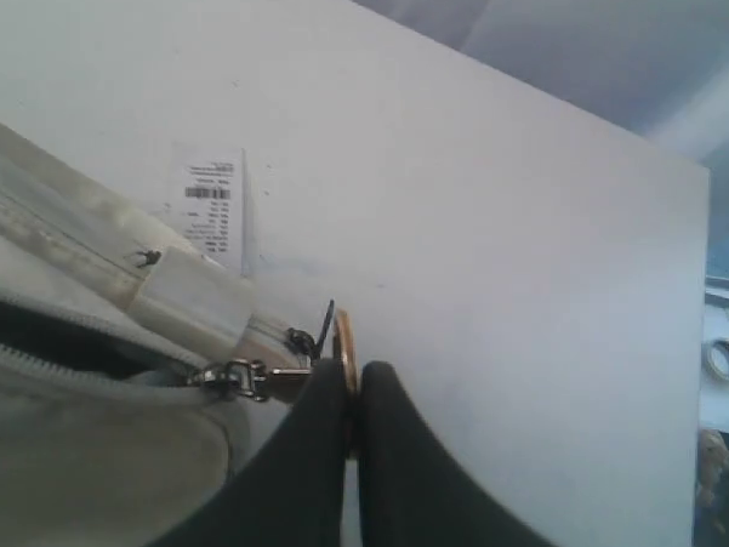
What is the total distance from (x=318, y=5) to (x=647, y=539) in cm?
48.4

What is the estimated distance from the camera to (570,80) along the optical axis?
0.59 meters

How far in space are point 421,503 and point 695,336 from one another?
499mm

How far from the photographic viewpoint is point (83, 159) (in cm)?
40.2

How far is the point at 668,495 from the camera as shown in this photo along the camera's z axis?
0.44m

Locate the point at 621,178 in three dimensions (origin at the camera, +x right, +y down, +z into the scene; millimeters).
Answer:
(230, -85, 539)

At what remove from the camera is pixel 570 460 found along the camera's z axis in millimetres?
427

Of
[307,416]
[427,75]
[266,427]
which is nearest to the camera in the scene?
[307,416]

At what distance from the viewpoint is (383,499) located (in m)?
0.07

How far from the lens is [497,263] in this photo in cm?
46.8

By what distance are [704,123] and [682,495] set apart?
347mm

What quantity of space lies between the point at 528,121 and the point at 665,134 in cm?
17.1

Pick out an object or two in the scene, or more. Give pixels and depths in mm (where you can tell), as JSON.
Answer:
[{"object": "slider", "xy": [241, 376]}, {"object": "white printed label", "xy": [212, 206], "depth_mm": 417}]

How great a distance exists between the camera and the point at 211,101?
1.471 ft

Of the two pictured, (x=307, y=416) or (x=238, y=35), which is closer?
(x=307, y=416)

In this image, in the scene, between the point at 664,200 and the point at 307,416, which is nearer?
the point at 307,416

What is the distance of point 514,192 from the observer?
499mm

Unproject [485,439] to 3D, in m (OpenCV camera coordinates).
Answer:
(0.082, 0.112, 0.414)
